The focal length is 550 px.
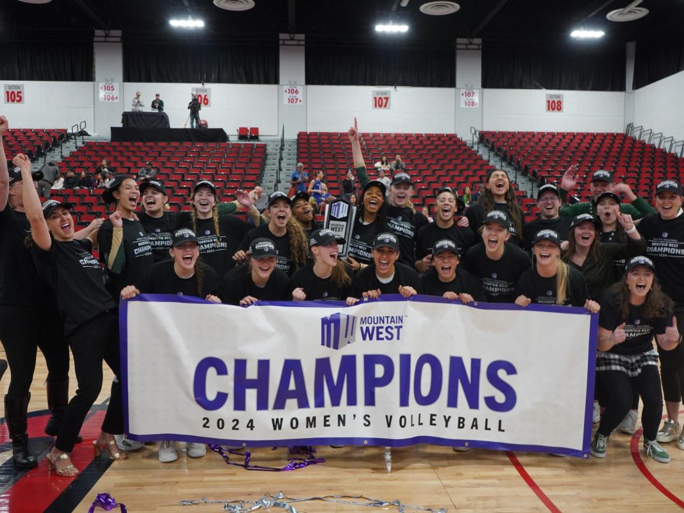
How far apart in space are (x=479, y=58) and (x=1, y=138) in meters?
23.7

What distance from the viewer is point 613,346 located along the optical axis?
4107 millimetres

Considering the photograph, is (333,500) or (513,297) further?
(513,297)

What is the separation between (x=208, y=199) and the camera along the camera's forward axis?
4.88m

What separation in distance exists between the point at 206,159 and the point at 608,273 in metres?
16.3

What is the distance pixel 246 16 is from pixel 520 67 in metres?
12.1

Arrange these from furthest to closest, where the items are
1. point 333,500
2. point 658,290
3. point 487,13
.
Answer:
point 487,13
point 658,290
point 333,500

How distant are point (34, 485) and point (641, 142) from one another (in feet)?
81.4

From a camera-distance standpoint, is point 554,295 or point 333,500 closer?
point 333,500

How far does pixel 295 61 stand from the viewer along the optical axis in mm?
23639

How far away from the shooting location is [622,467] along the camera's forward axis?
3.96 meters

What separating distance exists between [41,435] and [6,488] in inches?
40.5

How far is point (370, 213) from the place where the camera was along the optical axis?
16.1 ft

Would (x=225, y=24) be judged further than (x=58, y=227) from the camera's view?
Yes

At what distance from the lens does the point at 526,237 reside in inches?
201

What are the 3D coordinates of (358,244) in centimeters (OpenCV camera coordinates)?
(15, -11, 499)

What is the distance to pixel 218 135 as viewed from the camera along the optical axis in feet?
70.2

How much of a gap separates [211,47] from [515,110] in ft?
44.7

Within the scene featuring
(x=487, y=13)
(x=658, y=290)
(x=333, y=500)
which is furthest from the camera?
(x=487, y=13)

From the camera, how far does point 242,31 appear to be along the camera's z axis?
2306 cm

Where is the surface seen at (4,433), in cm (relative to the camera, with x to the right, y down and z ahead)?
(-286, 150, 464)

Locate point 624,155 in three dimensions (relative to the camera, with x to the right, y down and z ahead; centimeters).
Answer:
(1087, -389, 2113)

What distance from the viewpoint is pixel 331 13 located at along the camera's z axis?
72.5 ft
